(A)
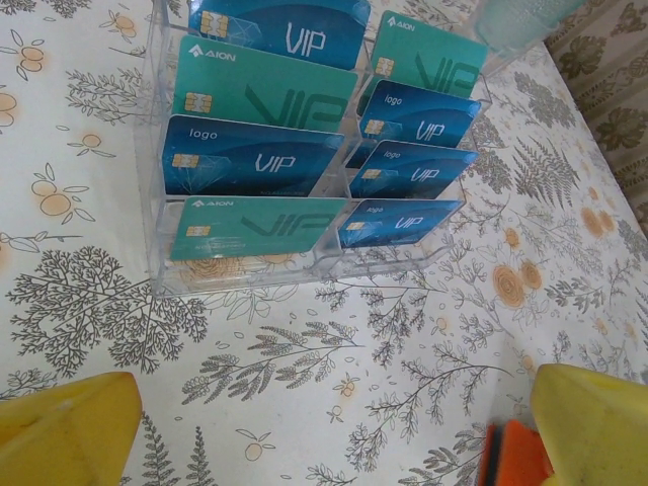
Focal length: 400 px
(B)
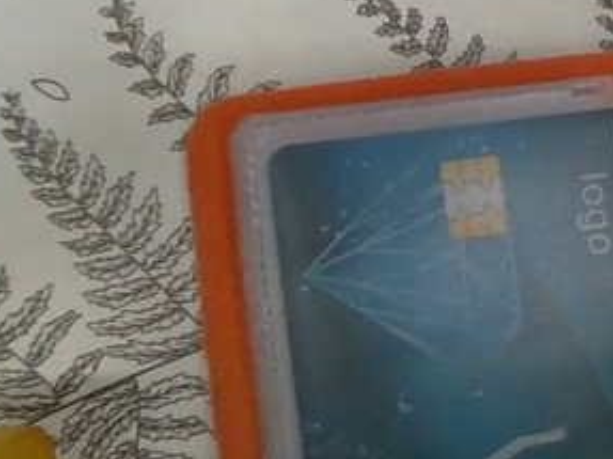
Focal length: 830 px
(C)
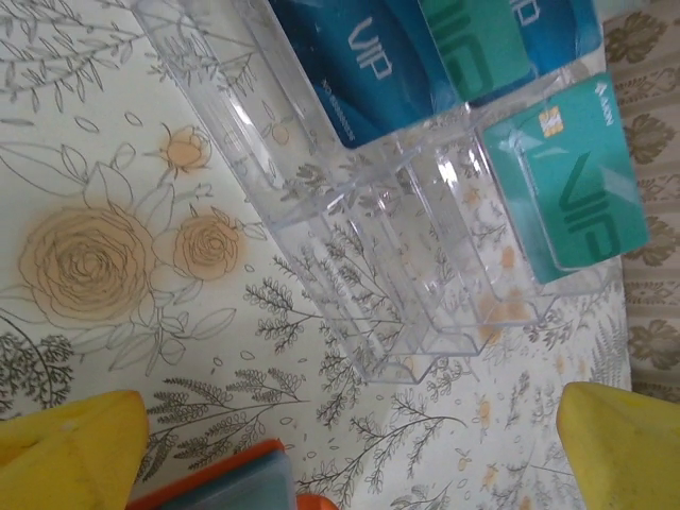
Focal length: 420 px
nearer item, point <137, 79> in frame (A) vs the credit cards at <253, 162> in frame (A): The credit cards at <253, 162> in frame (A)
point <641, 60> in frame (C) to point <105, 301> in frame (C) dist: 0.703 m
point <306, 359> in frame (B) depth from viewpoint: 0.115 m
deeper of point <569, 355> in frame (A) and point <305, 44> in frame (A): Point <569, 355> in frame (A)
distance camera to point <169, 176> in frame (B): 0.124 m
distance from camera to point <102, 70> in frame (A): 0.232 m
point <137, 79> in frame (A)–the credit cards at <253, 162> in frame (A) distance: 0.112 m
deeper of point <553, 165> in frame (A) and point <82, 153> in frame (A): Point <553, 165> in frame (A)
